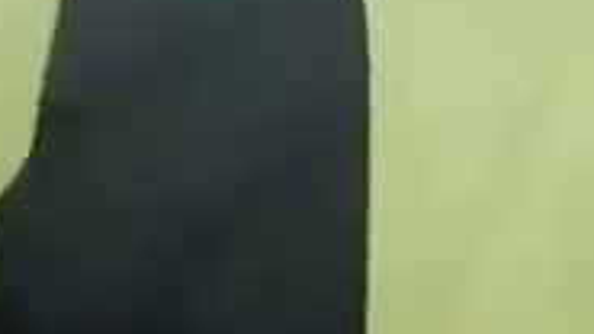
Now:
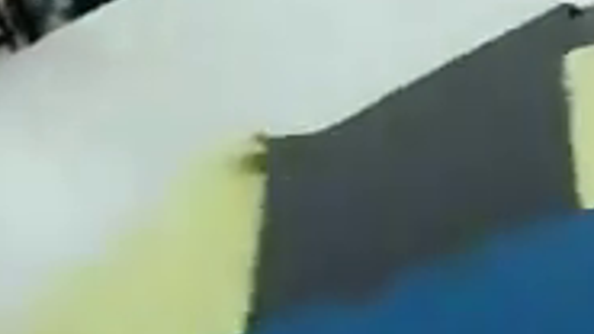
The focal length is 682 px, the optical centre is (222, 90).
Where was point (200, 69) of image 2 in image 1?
out of view
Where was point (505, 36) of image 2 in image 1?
out of view
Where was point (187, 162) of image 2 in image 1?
out of view
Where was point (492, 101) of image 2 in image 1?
out of view
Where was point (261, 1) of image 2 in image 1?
out of view
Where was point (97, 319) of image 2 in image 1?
out of view
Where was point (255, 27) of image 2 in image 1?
out of view
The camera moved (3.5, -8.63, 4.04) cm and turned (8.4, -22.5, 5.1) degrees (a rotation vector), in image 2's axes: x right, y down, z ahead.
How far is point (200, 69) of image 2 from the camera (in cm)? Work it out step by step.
Match in image 1: out of view, so can't triangulate
Estimated depth ≈ 52.5 cm
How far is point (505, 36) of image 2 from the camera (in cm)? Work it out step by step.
Match in image 1: out of view, so can't triangulate
Estimated depth ≈ 36.5 cm
